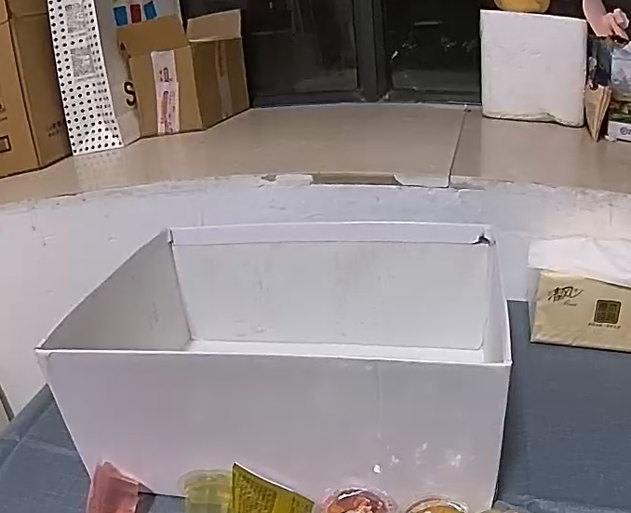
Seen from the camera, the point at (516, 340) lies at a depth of 50.3 centimeters.
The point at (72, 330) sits 36.9 centimeters from the camera.
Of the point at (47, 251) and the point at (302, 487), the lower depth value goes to the point at (302, 487).
